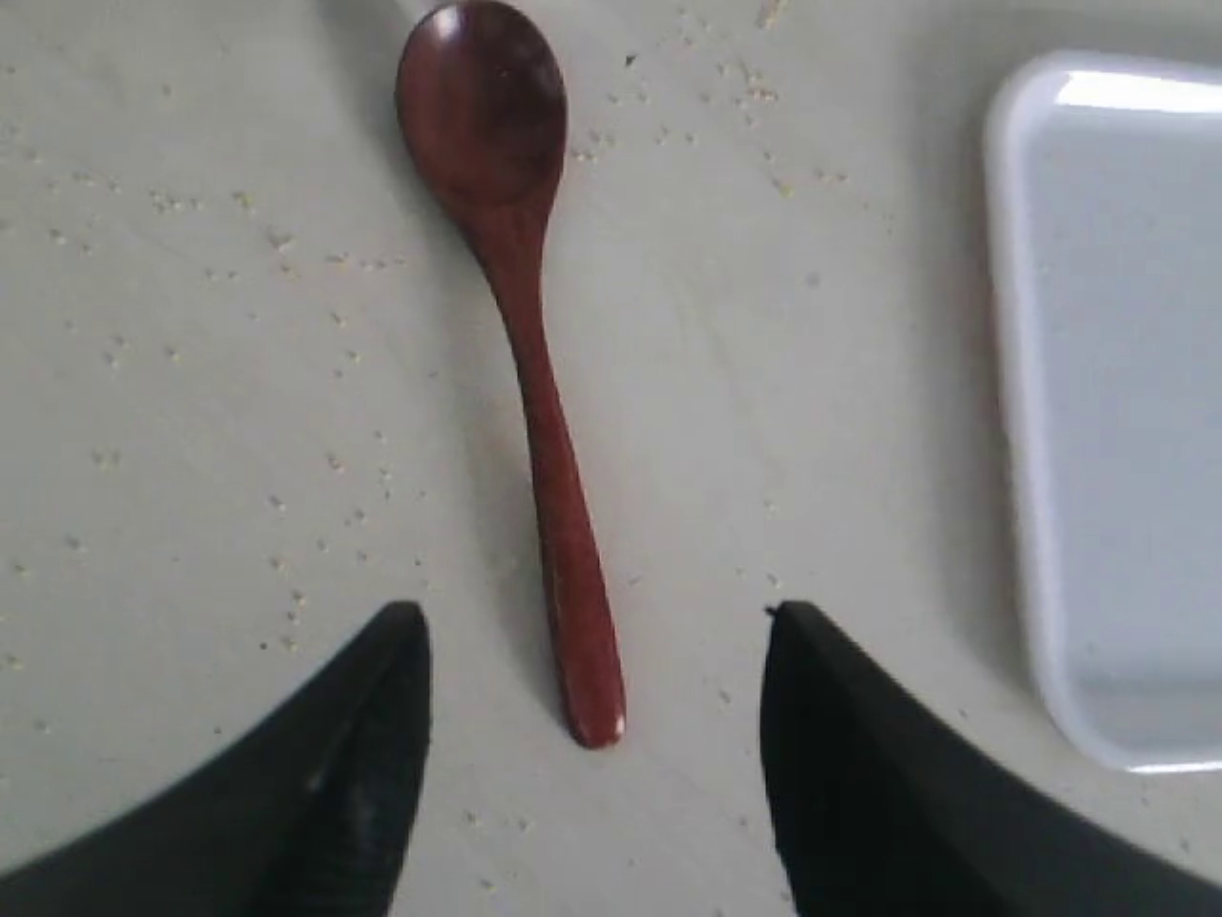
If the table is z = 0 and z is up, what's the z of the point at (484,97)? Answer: It's 0.6 inches up.
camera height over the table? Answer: The camera is at 9.0 inches.
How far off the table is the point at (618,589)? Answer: It's 0.0 inches up.
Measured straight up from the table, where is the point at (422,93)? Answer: It's 0.6 inches up.
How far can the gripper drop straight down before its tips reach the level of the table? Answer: The drop is 4.2 inches.
